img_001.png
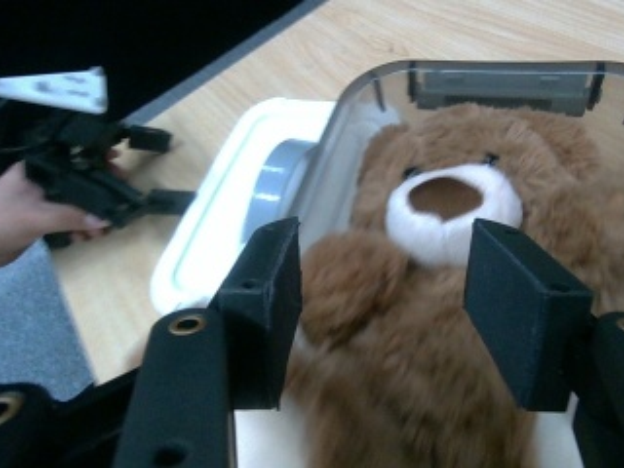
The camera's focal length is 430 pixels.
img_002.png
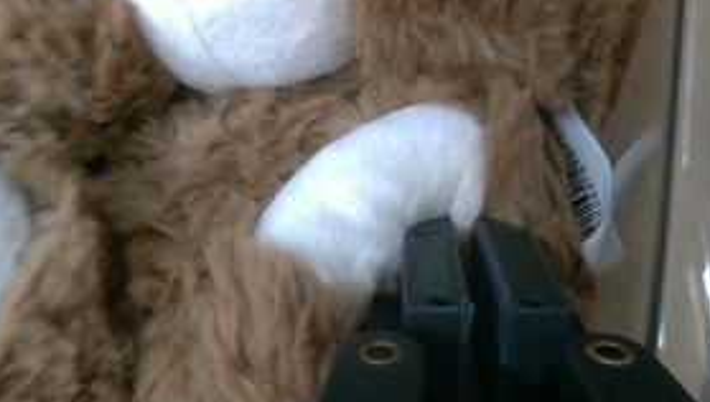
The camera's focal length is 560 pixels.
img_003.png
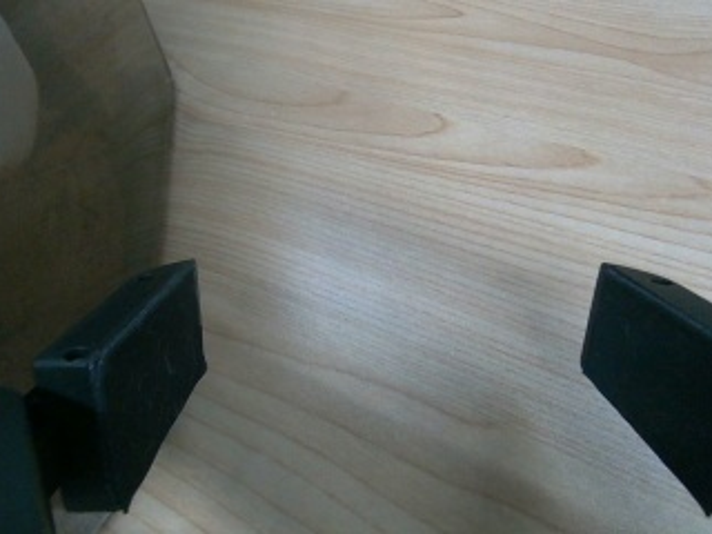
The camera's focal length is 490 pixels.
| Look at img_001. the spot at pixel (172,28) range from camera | 127 centimeters. |
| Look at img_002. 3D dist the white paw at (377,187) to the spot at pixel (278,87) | 4 centimeters. |
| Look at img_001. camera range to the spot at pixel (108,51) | 119 centimeters. |
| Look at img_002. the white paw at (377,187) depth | 10 centimeters. |
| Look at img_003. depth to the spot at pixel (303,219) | 16 centimeters. |
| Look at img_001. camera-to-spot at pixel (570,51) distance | 37 centimeters. |
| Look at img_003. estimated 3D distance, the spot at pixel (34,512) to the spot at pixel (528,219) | 14 centimeters. |
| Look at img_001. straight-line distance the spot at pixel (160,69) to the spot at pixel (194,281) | 115 centimeters. |
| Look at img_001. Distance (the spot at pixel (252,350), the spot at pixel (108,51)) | 135 centimeters. |
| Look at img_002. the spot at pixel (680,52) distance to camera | 20 centimeters. |
